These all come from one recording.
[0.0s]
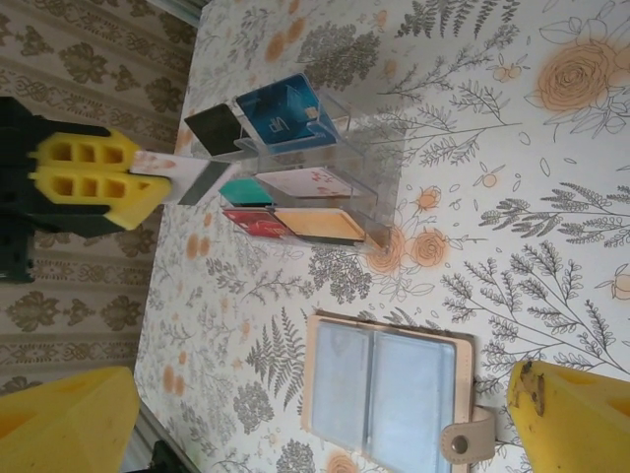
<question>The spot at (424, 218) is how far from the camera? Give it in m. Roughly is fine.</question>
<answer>0.30</answer>
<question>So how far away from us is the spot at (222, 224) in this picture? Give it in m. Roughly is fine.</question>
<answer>0.52</answer>
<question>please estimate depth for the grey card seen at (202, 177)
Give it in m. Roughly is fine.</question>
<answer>0.23</answer>
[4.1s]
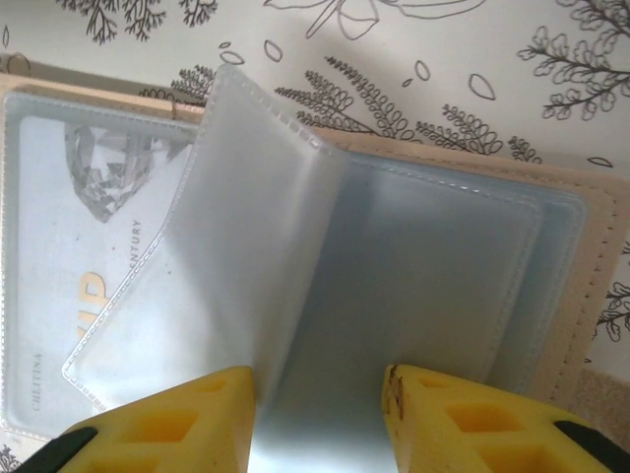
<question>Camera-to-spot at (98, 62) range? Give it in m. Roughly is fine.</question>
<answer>0.10</answer>
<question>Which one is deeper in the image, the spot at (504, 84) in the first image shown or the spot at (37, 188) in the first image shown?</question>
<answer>spot at (504, 84) in the first image shown</answer>
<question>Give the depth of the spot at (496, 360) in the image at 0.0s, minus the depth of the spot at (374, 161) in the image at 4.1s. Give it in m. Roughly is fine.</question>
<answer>0.16</answer>
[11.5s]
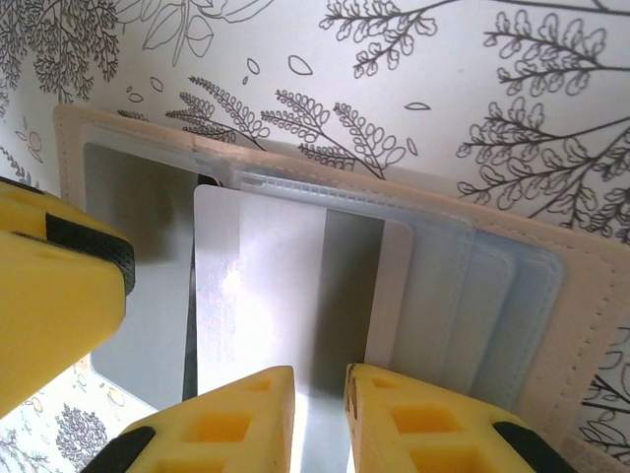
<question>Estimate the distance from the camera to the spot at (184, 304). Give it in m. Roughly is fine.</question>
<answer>0.11</answer>
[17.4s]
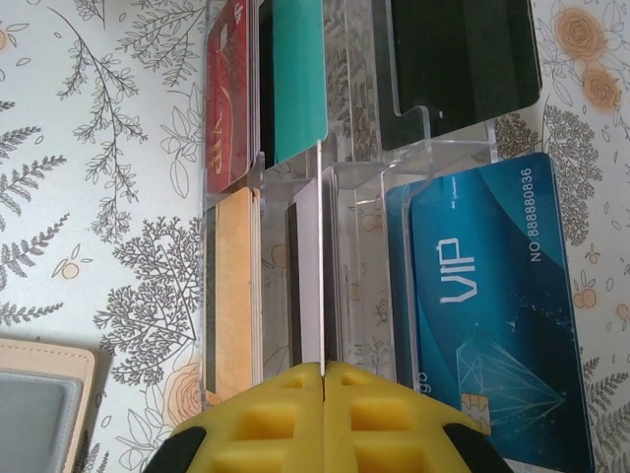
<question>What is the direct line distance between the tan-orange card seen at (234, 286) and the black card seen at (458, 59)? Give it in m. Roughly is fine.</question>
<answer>0.12</answer>
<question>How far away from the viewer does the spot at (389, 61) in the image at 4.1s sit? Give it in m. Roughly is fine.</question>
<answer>0.08</answer>
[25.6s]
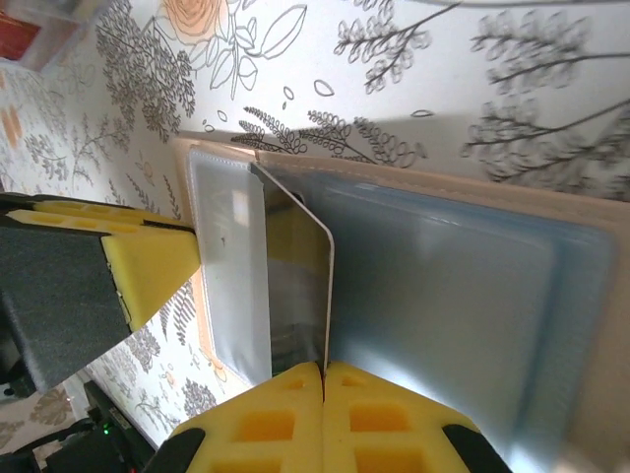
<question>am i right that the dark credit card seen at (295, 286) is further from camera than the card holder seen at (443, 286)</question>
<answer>Yes</answer>
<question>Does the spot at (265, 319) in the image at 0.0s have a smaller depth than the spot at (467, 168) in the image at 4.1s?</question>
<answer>No</answer>
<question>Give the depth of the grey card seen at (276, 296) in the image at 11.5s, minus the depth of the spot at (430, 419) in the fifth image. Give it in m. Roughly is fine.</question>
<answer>0.03</answer>
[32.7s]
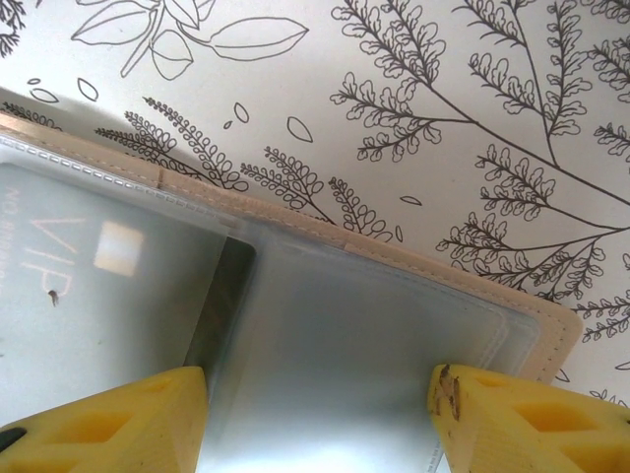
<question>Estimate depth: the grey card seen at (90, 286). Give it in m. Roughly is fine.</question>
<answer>0.09</answer>
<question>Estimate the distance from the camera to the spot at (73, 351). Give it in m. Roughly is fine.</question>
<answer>0.09</answer>
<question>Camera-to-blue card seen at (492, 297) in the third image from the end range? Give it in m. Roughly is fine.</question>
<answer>0.11</answer>
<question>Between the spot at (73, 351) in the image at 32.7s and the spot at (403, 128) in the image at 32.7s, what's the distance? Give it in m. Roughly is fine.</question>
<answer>0.09</answer>
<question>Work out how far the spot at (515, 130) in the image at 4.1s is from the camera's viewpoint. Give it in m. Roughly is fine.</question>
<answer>0.08</answer>
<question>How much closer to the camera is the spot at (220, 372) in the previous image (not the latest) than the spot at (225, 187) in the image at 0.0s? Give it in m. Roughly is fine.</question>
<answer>0.20</answer>
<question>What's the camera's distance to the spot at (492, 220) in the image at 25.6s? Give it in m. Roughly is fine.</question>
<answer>0.08</answer>
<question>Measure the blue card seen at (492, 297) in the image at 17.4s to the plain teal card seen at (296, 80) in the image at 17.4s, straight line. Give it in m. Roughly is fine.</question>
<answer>0.11</answer>
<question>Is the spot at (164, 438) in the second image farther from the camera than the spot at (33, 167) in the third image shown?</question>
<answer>No</answer>
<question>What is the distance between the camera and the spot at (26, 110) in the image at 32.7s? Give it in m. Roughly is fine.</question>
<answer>0.09</answer>
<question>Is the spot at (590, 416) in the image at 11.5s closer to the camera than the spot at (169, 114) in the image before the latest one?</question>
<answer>Yes</answer>
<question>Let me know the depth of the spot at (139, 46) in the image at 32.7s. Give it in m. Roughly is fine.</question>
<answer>0.08</answer>
